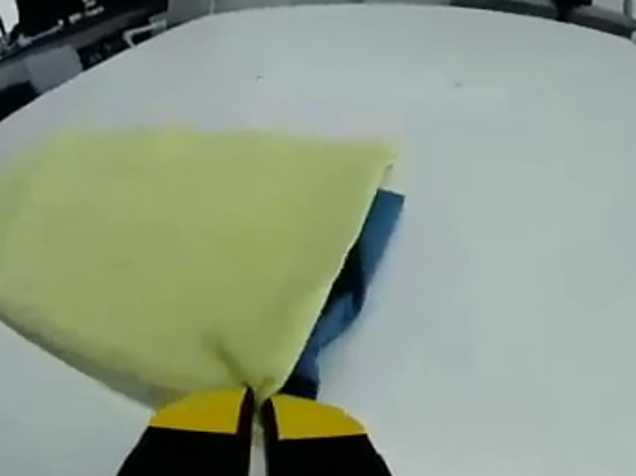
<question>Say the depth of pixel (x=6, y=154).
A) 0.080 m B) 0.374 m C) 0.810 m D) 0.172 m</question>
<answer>B</answer>
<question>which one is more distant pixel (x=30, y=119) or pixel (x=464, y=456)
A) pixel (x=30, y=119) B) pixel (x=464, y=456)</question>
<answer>A</answer>
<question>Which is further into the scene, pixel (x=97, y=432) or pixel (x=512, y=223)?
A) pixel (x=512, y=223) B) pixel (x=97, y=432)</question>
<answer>A</answer>
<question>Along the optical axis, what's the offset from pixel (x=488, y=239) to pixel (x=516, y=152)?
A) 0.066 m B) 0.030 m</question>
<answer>A</answer>
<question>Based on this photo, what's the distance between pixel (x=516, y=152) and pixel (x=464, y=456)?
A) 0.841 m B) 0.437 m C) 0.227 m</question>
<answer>C</answer>
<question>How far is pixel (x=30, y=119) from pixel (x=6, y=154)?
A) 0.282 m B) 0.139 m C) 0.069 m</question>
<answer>B</answer>
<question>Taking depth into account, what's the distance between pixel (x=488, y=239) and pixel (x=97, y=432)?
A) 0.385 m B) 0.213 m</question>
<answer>B</answer>
